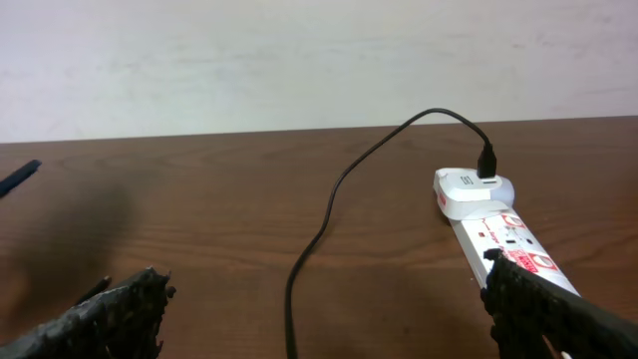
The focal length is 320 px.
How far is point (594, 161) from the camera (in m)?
0.44
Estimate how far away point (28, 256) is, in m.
0.38
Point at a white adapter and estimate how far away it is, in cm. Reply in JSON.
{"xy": [475, 199], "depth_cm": 31.8}
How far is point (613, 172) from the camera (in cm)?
41.9
